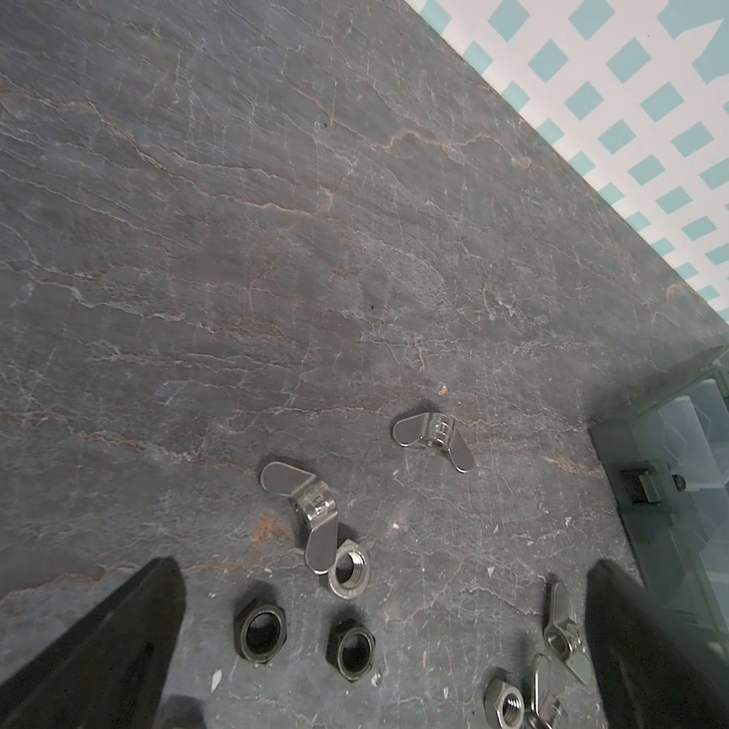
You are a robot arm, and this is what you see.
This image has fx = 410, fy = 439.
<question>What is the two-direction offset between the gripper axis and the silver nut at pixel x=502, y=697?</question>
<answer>right 7.1 cm, down 18.0 cm</answer>
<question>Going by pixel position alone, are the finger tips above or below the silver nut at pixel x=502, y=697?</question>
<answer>above</answer>
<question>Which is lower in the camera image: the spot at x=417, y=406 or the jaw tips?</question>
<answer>the jaw tips</answer>
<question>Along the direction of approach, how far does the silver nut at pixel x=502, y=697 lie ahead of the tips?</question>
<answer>6.3 cm</answer>
